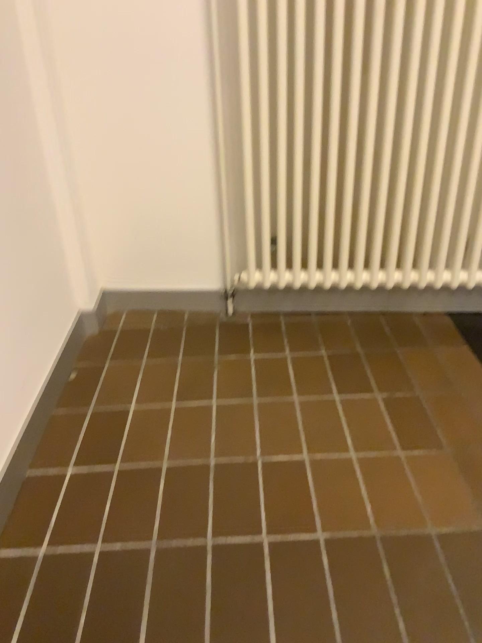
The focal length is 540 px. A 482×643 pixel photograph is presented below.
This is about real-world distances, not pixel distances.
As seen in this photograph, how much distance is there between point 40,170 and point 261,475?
91cm

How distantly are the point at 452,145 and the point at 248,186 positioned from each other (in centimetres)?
56

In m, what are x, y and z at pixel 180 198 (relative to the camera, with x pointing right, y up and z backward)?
(-0.19, 0.37, -1.64)

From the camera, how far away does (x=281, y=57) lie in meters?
1.37

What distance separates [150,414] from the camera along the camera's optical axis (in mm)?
1322

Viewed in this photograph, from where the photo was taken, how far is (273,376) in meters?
1.44

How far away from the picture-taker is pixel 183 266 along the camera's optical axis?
1.77 metres

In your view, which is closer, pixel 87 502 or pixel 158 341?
pixel 87 502

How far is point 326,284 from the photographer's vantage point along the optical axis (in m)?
1.63

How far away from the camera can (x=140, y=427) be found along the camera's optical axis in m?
1.28

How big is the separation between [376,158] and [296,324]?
1.78 ft

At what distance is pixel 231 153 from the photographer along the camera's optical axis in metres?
1.55

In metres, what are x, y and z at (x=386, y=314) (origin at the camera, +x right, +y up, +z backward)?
(0.46, 0.02, -1.72)

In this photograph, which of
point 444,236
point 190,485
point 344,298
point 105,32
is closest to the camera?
point 190,485

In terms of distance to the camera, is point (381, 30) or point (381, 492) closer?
point (381, 492)

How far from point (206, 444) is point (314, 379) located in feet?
1.19

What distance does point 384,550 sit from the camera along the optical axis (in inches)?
38.0

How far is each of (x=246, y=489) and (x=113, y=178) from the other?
40.2 inches

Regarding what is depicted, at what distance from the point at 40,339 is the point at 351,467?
79cm

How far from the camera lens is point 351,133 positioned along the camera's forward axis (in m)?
1.44

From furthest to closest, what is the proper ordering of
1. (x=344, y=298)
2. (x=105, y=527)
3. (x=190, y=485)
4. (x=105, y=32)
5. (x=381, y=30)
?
(x=344, y=298), (x=105, y=32), (x=381, y=30), (x=190, y=485), (x=105, y=527)

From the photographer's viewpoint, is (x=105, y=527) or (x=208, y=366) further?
(x=208, y=366)

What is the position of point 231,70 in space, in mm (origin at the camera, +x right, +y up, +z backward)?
(-30, 672, -1446)
